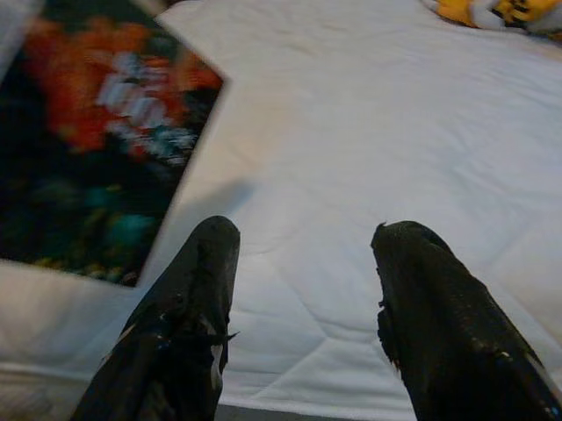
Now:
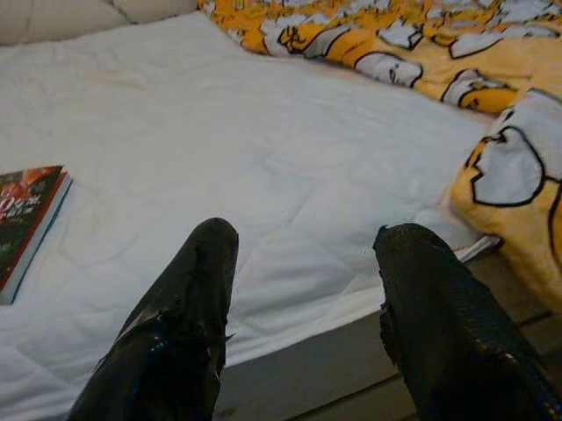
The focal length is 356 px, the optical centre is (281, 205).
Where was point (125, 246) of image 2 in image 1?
[278, 242]
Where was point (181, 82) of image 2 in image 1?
[357, 51]
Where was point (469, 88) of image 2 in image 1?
out of view
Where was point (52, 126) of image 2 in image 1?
hidden
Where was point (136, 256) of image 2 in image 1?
[289, 257]
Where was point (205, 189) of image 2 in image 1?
[376, 191]
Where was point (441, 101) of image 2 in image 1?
out of view
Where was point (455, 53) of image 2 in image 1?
out of view
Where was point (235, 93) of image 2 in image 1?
[423, 72]
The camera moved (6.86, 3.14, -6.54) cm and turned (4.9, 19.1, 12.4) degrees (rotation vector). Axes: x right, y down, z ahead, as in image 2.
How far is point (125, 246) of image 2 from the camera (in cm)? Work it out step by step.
Same point in image 1: (278, 242)
Lens distortion: small
Corrected for the turn = (278, 242) rotated by (-4.9, -19.1, -12.4) degrees = (167, 289)
Parallax in y = 289 - 246 = 43 px
Pixels from centre = 289 - 205 = 84 px
Depth = (focal length * move down - pixels from centre * move ahead) / parallax = (356 * 3.14 - 84 * (-6.54)) / 43 = (1117.84 - (-549.36)) / 43 = 1667.2 / 43 = 38.8 cm
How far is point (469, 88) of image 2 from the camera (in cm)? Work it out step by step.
Same point in image 1: out of view, so can't triangulate
Depth by eye ≈ 53.3 cm
